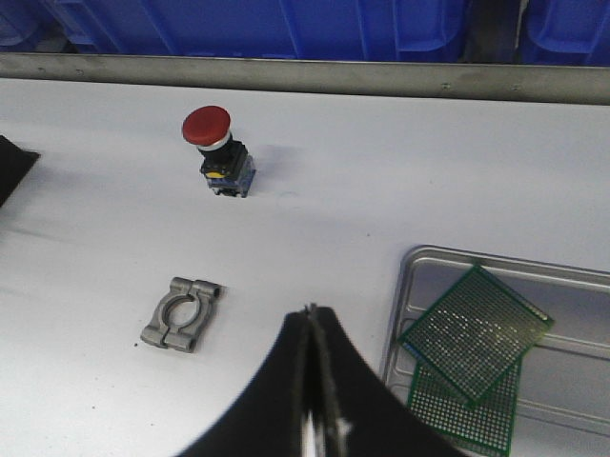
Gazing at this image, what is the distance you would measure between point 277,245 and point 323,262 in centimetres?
4.1

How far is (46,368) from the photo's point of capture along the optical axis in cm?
35.3

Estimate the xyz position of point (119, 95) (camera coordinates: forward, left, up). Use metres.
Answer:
(0.523, 0.202, 0.135)

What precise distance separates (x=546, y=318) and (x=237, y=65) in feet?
1.136

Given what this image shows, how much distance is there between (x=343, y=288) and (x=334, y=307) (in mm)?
16

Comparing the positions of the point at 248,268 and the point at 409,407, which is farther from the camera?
the point at 248,268

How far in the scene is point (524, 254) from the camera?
32.7 cm

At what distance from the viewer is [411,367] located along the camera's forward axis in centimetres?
29.9

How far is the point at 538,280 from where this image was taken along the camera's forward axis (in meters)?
0.314

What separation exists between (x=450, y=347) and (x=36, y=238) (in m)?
0.365

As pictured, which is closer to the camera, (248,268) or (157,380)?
(157,380)

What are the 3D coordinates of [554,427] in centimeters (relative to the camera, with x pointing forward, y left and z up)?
(26.6, -14.2, -11.8)

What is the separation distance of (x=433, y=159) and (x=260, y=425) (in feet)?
1.141

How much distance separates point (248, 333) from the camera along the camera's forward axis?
0.336m

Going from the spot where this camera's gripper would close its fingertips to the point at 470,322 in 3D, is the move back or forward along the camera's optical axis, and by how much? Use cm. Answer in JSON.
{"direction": "forward", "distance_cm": 19.0}

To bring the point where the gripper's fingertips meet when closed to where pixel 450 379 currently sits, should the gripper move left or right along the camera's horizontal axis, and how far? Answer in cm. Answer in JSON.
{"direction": "right", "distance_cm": 8.8}

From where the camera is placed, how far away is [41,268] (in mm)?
408

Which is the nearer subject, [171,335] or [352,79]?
[171,335]

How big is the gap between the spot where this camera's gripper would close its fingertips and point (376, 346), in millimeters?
209

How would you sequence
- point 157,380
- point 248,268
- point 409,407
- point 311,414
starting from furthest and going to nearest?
point 248,268 > point 157,380 > point 409,407 > point 311,414

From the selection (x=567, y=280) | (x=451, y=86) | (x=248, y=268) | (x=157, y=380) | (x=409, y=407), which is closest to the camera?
(x=409, y=407)

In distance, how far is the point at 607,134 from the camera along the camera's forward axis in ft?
1.202

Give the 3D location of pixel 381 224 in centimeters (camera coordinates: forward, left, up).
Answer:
(36.4, -6.2, -0.5)

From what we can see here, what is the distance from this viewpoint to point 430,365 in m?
0.297

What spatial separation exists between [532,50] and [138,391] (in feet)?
1.296

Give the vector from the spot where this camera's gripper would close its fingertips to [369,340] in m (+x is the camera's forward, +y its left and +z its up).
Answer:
(0.200, -0.042, -0.051)

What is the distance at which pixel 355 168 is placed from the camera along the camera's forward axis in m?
0.399
